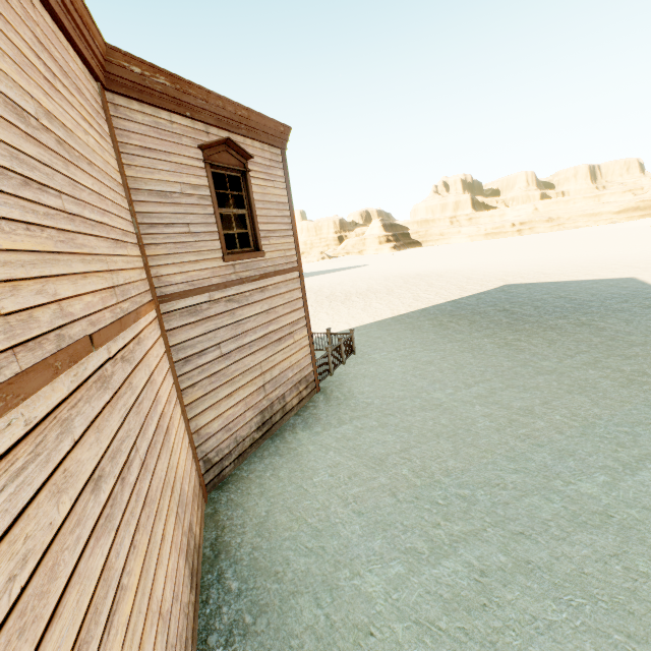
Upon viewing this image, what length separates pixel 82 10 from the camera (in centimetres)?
359

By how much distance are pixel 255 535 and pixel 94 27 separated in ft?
23.3

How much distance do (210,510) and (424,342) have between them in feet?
31.5

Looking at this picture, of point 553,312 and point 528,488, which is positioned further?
point 553,312

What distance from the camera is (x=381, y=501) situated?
533 centimetres

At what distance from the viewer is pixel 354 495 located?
554cm

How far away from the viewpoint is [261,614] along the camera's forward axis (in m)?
3.90

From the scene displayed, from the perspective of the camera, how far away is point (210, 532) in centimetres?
518

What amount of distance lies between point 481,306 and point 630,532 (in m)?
14.0

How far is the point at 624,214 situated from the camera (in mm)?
74875

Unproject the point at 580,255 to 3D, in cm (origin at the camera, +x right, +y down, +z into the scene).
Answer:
(2483, -679, 3172)

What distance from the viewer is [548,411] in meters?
7.18

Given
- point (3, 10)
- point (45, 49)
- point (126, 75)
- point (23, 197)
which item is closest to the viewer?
point (23, 197)

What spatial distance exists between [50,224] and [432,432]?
7.00 meters

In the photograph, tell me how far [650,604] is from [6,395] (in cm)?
598

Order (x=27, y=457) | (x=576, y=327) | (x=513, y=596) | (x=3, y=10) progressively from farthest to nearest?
(x=576, y=327)
(x=513, y=596)
(x=3, y=10)
(x=27, y=457)

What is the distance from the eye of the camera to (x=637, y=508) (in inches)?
182

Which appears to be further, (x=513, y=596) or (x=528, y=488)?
(x=528, y=488)

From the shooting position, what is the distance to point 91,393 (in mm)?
2395

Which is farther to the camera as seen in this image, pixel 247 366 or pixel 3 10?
pixel 247 366

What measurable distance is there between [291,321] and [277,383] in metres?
1.63

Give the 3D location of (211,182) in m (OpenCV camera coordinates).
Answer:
(-2.13, -2.66, 6.07)

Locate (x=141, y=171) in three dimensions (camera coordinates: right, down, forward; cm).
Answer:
(-278, -233, 493)
